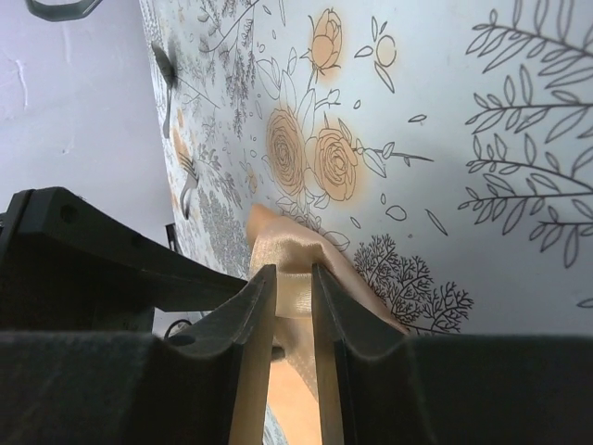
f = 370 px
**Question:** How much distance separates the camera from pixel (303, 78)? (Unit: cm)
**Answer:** Approximately 13.5 cm.

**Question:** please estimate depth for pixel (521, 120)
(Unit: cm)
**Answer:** Approximately 6.9 cm.

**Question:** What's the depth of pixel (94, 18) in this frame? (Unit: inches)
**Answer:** It's 16.9 in away.

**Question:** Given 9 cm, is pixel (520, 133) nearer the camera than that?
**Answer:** Yes.

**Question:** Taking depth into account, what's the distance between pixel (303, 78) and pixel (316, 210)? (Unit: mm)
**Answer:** Just about 51 mm.

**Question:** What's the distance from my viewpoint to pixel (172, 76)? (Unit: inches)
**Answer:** Around 13.1 in.

